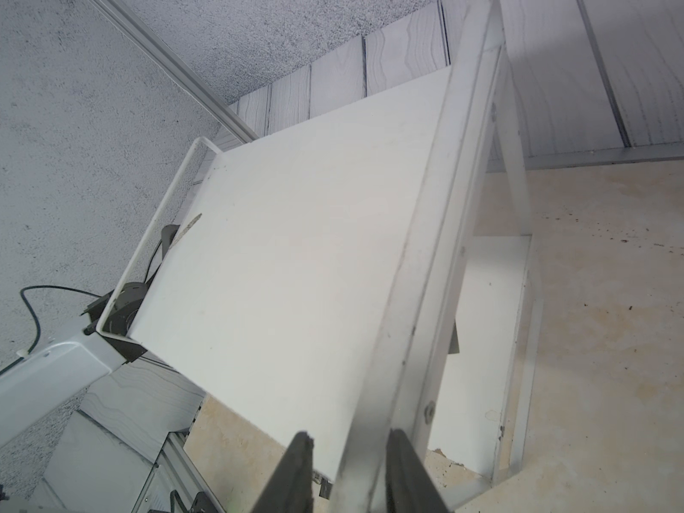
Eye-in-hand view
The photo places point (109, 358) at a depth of 31.6 centimetres.
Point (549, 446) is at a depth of 30.4 centimetres.
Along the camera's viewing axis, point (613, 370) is 30.1 centimetres out.
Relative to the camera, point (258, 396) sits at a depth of 13.7 centimetres.
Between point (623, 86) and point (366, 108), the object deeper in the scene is point (623, 86).
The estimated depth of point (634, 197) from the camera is 35.8 centimetres.
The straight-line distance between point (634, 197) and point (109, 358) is 65.0 centimetres.
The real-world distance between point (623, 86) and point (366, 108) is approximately 38.6 centimetres.
